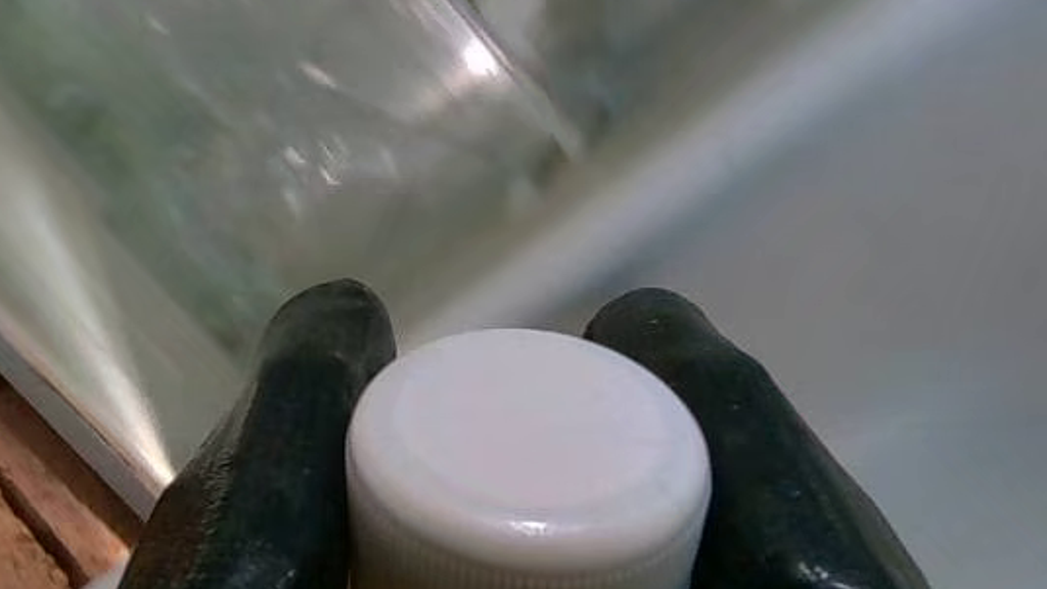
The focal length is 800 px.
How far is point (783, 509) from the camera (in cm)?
5.8
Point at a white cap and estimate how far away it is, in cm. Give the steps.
Pixel: (527, 472)
Endpoints: (349, 486), (692, 564)
Span in the image = √((692 − 349)² + (564 − 486)²) = 352 px
True span ≈ 2.6 cm
Distance = focal length × true span ÷ span in the image = 800 × 2.6 ÷ 352 = 5.9 cm
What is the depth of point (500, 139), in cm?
34.0
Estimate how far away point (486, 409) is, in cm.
6.5
